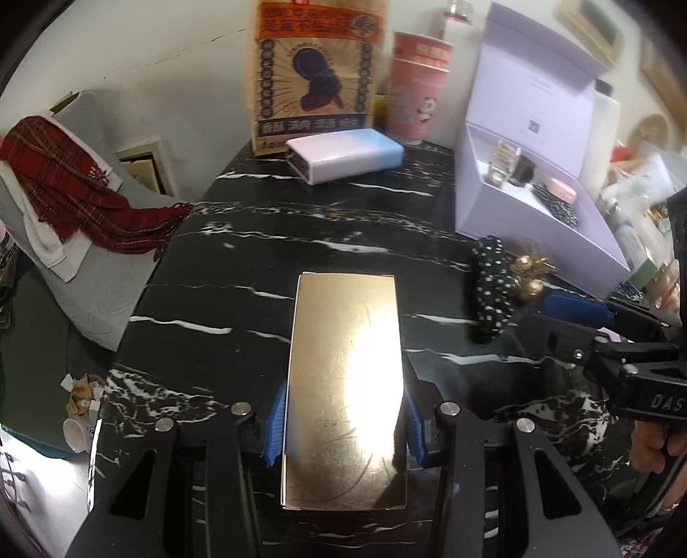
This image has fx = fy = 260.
**Which one's further back, the surface at 256,362 or the surface at 533,143?**
the surface at 533,143

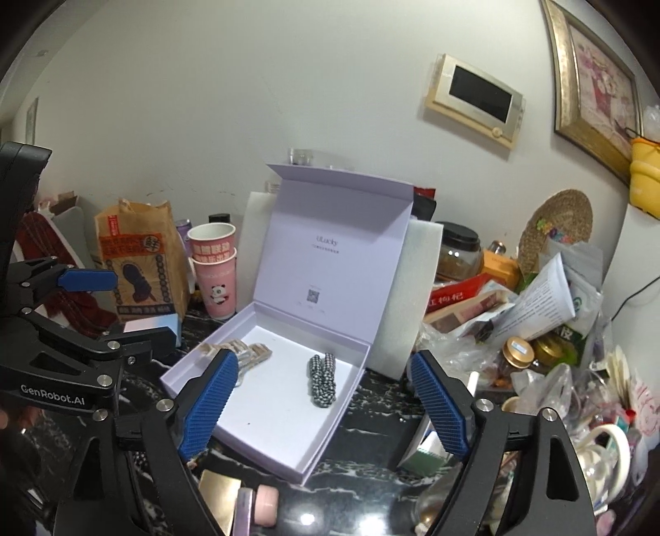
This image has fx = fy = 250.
**Which one's further back, the surface at 364,374 or the surface at 226,210?**
the surface at 226,210

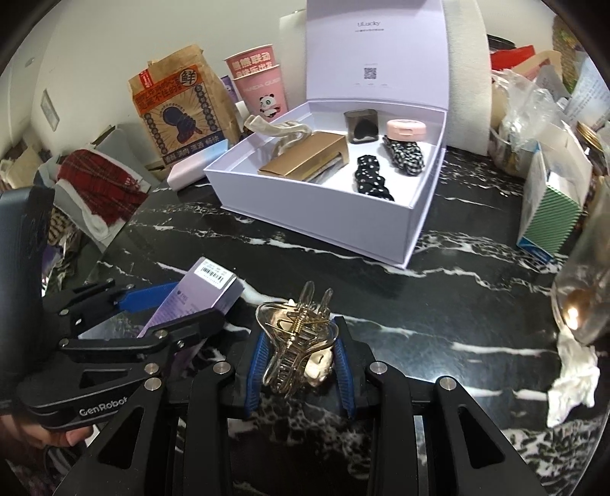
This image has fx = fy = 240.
**Which one's further back, the surface at 466,201 or the surface at 178,157?**
the surface at 178,157

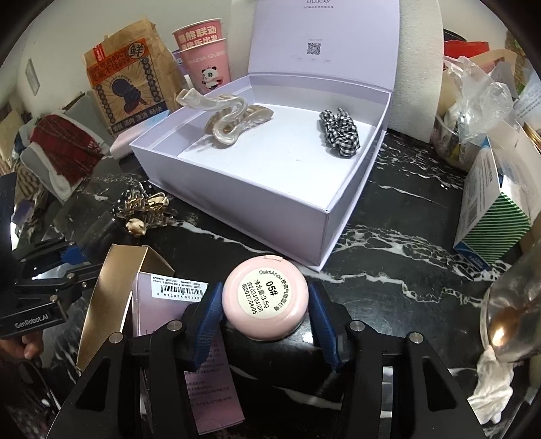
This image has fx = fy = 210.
**Which one's further back, the surface at 122,255 or the surface at 320,164?**
the surface at 320,164

